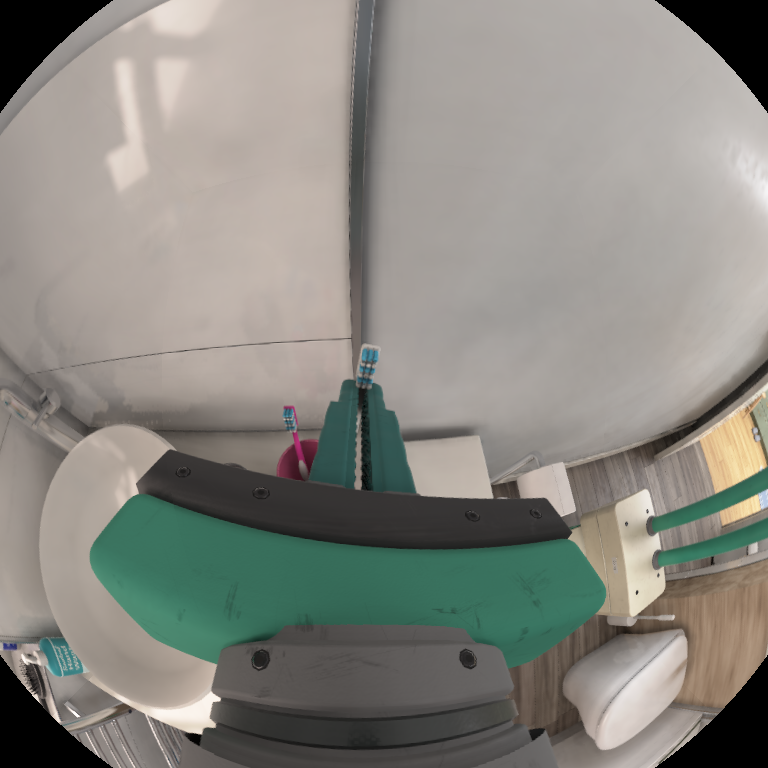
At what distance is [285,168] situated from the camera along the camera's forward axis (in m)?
0.13

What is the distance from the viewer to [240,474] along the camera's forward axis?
0.07 meters

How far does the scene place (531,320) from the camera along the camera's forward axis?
290 millimetres

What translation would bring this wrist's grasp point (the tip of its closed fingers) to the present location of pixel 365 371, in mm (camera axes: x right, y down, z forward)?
(6, -17, -32)

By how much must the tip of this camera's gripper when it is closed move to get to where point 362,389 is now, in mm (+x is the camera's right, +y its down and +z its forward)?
(3, -5, -11)

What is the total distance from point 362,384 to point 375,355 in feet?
0.07

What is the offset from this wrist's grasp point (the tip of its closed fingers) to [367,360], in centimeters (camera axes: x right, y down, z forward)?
(0.7, -2.4, -3.3)

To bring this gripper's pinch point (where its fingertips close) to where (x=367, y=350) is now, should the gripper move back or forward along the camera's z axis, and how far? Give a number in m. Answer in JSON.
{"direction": "back", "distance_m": 0.031}

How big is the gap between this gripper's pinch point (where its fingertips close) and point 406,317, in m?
0.11

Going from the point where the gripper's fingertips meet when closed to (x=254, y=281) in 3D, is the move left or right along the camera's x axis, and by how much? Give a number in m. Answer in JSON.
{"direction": "left", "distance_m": 0.088}

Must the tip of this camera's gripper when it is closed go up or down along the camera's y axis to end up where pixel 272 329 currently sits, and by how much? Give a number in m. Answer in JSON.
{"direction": "up", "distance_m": 0.061}

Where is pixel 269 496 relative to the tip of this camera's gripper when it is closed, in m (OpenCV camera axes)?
(-0.012, 0.020, -0.143)

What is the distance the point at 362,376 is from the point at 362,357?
24 millimetres

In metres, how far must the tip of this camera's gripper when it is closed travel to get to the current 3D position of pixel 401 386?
0.18

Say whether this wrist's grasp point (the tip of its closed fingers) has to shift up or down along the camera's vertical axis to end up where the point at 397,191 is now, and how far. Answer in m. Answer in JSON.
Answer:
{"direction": "up", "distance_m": 0.143}

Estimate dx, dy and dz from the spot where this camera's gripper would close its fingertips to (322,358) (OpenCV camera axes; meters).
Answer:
(-0.049, -0.037, 0.093)

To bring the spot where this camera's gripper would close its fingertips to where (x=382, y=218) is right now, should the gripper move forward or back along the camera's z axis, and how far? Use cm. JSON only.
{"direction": "back", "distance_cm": 2.4}

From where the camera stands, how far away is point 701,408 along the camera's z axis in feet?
3.23

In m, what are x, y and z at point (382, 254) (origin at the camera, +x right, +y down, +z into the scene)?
(-0.001, -0.104, 0.211)
